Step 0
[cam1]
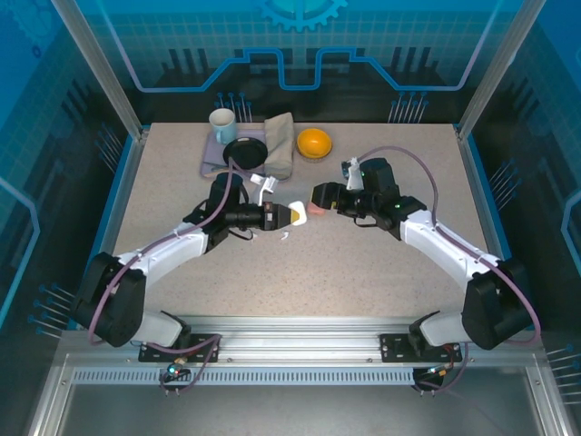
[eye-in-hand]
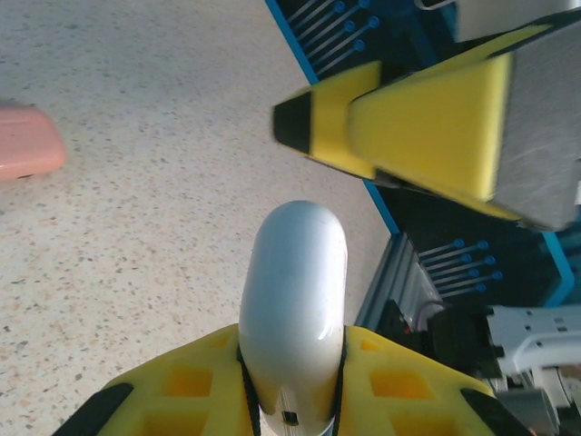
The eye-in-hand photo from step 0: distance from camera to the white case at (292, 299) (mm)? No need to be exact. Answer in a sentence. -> The distance between the lens and the white case at (292, 299) is 64 mm.
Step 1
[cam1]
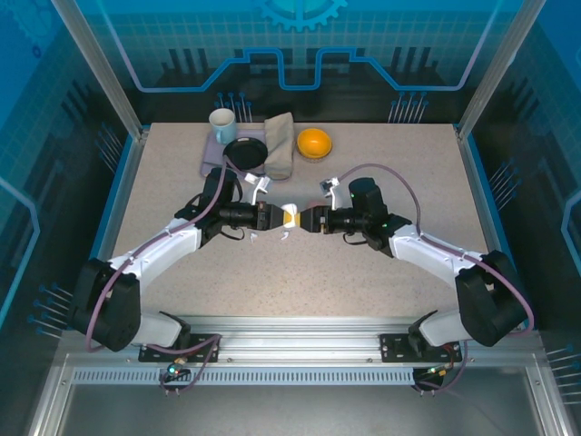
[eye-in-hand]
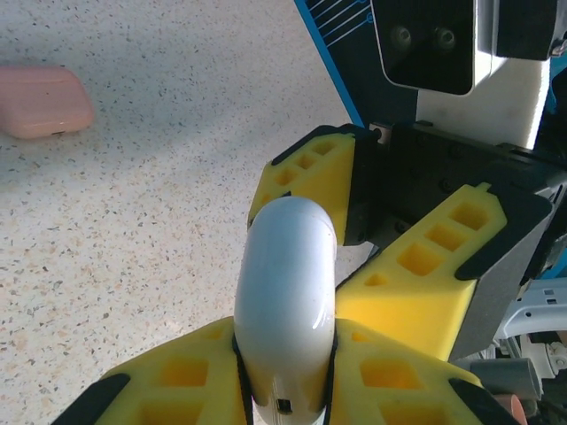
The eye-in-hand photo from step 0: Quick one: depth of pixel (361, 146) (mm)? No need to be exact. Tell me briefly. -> Pixel (361, 146) sits 97 mm from the camera.
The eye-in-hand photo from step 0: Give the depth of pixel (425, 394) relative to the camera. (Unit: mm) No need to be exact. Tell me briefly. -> From the lens, pixel (425, 394) is about 62 mm away.
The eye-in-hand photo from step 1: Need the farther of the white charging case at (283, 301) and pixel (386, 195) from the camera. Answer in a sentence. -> Of the white charging case at (283, 301) and pixel (386, 195), the one sitting further away is pixel (386, 195).
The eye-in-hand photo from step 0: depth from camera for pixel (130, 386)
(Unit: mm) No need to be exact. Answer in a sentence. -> Judging by eye, pixel (130, 386) is 63 mm from the camera.
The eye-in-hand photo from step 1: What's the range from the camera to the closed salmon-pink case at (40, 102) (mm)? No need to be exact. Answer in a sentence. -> The closed salmon-pink case at (40, 102) is at a depth of 215 mm.
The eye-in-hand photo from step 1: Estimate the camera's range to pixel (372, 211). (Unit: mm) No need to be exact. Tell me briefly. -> Along the camera's viewing axis, pixel (372, 211) is 182 mm out.
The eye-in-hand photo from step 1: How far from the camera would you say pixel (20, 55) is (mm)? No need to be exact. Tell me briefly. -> The depth at pixel (20, 55) is 234 mm.
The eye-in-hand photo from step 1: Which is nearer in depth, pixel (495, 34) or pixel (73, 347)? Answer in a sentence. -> For pixel (495, 34) versus pixel (73, 347), closer to the camera is pixel (495, 34).
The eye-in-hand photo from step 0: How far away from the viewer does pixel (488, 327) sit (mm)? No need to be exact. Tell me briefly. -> In camera coordinates, pixel (488, 327) has a depth of 398 mm.
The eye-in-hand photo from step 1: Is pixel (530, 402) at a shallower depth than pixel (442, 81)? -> No.
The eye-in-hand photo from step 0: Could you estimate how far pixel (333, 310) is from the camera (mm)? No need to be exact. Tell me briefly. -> Measured from the camera, pixel (333, 310) is 67 mm away.
